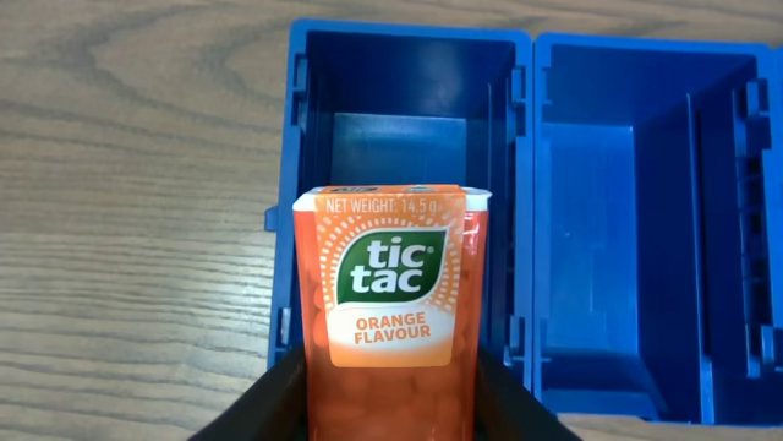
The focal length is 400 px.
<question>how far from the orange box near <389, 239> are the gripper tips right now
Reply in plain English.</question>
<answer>4.1 centimetres in a straight line.</answer>
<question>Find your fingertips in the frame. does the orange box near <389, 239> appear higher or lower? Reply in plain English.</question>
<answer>The orange box near <389, 239> is higher in the frame.</answer>
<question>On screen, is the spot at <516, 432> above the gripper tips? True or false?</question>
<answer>False.</answer>
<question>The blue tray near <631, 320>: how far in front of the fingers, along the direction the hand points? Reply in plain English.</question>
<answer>Around 11.7 centimetres to go.</answer>
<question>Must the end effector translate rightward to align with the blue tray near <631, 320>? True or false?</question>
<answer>true</answer>
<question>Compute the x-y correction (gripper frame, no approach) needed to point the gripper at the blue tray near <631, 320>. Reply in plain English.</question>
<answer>You'd move 13.6 centimetres to the right and 7.8 centimetres down.</answer>
